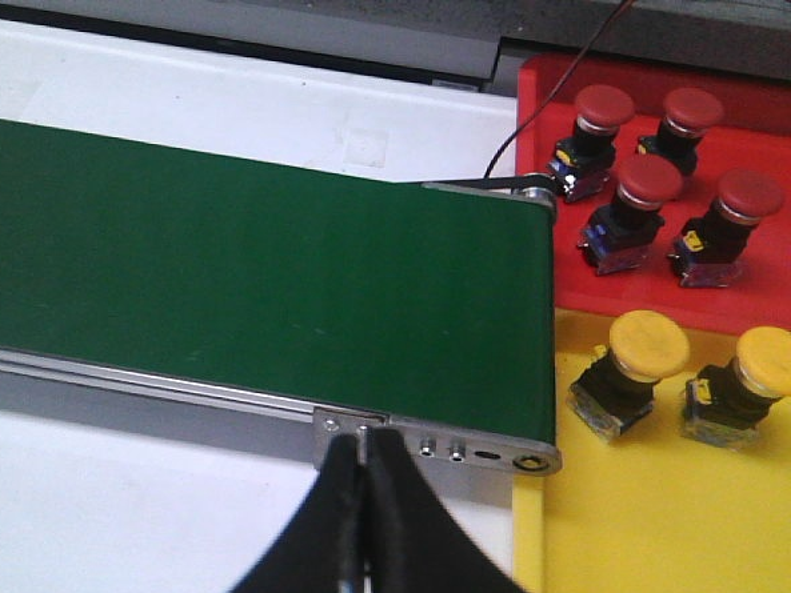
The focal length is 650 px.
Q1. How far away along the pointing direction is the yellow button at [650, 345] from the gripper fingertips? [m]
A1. 0.188 m

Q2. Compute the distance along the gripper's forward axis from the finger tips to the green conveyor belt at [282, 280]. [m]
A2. 0.224 m

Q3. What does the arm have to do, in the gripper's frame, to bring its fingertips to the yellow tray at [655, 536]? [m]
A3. 0.148 m right, then 0.157 m down, then 0.172 m forward

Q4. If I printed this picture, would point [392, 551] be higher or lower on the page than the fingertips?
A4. lower

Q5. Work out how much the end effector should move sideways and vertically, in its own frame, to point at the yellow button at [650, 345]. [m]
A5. 0.137 m right, then 0.058 m down

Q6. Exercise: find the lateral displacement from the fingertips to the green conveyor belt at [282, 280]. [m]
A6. 0.042 m left

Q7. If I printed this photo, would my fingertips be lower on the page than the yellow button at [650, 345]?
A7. yes

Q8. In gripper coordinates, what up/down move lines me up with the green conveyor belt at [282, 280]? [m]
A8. 0.036 m down

